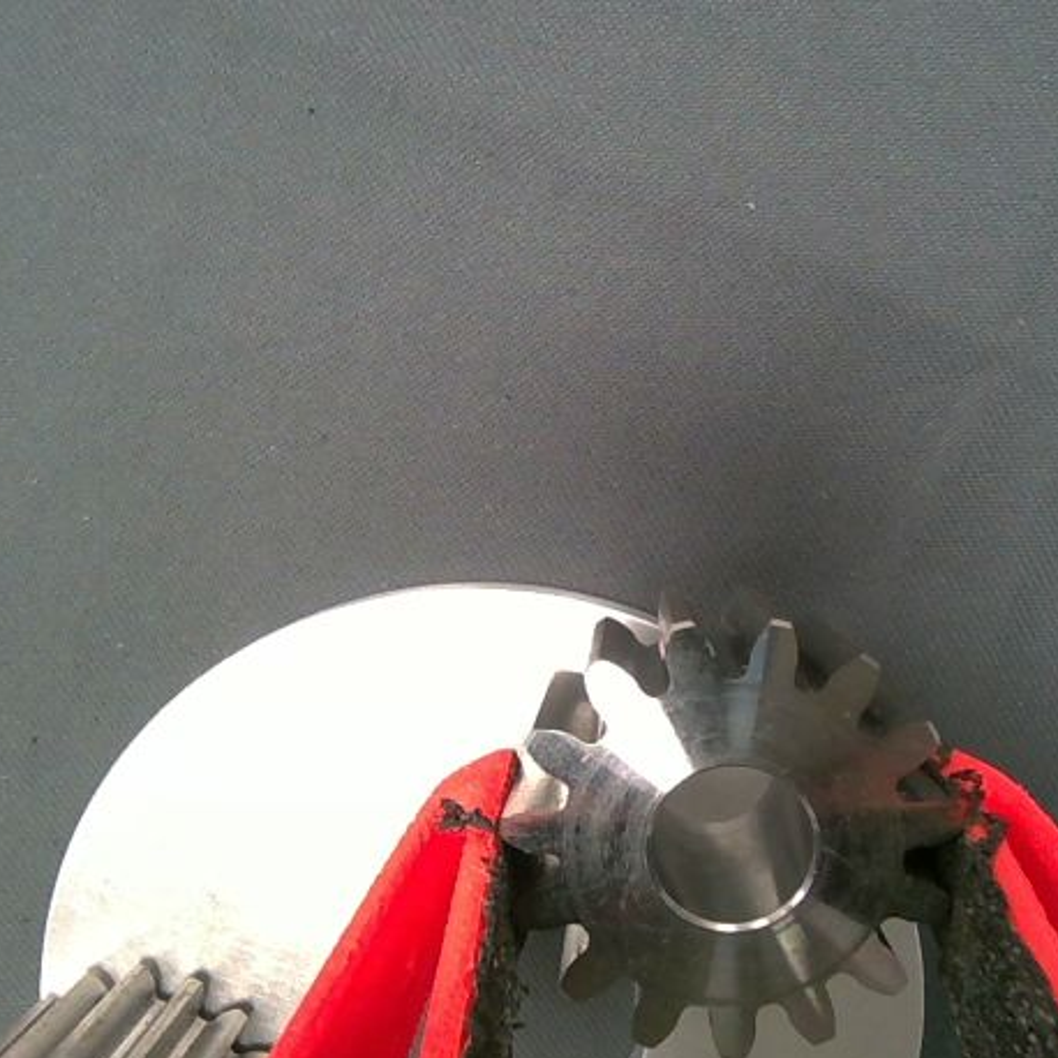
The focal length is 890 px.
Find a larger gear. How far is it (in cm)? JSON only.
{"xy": [738, 740], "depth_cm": 7.6}
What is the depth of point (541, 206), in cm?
13.1
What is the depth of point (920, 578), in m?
0.140
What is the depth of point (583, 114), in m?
0.130
